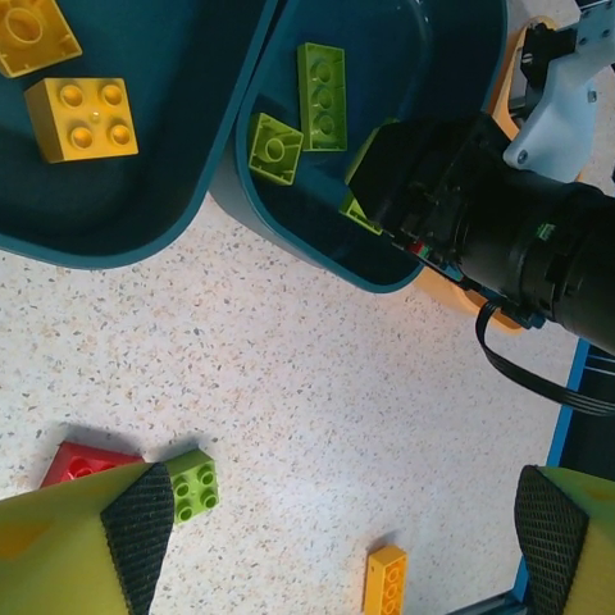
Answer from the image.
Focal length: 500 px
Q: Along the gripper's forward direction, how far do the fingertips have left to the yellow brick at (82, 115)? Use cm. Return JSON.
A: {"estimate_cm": 14.9}
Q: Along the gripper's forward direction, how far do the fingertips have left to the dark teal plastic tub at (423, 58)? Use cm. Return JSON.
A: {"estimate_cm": 36.9}
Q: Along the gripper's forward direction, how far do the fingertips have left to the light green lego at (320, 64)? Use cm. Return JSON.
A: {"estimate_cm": 27.9}
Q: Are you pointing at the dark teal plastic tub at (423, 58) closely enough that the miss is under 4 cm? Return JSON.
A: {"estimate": false}
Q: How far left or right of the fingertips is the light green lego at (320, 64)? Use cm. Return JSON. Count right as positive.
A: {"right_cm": -1.6}
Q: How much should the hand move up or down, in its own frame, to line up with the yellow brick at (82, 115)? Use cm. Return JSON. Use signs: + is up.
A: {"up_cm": 5.0}
